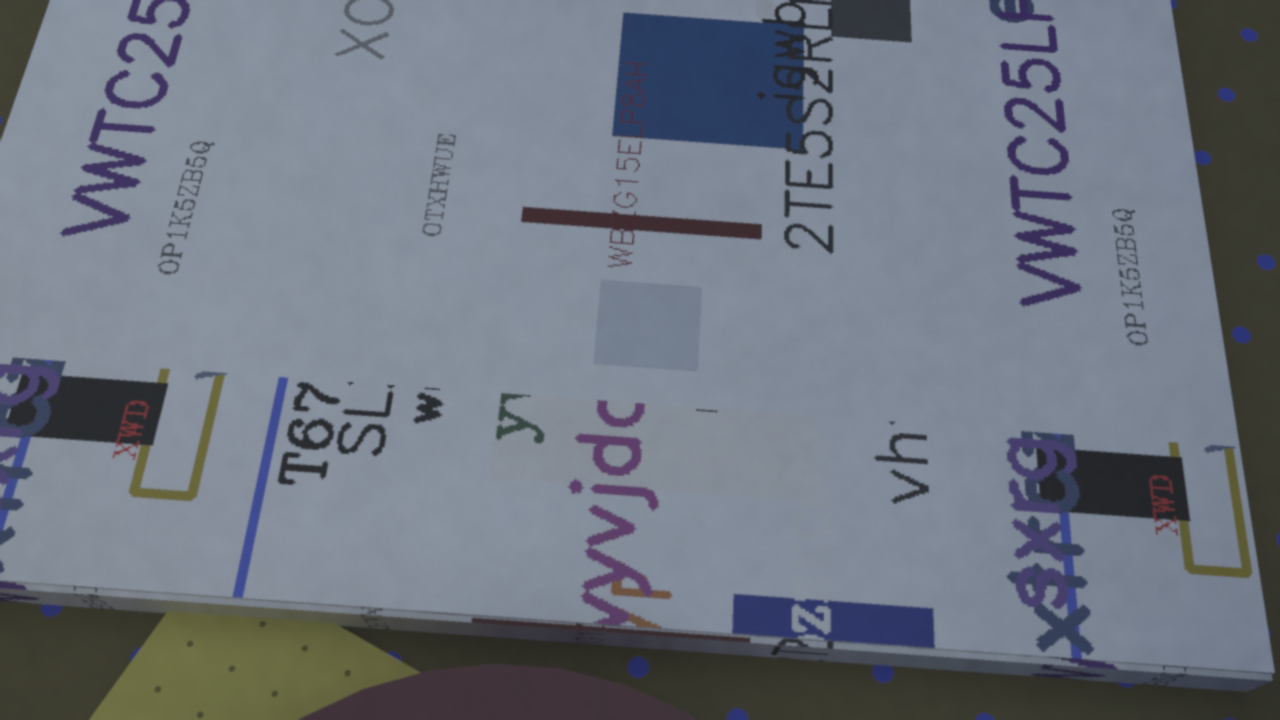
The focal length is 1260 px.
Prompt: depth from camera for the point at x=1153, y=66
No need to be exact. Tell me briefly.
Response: Depth: 250mm.

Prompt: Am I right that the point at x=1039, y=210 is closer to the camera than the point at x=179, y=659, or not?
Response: No.

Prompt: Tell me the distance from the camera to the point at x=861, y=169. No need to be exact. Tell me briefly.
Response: About 237mm.

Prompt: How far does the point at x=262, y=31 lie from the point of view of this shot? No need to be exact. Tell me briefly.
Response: Close to 246mm.

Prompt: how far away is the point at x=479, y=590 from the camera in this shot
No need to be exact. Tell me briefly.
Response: 199mm, roughly.

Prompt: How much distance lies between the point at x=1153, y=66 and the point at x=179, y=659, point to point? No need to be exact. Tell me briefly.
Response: Straight line: 210mm.

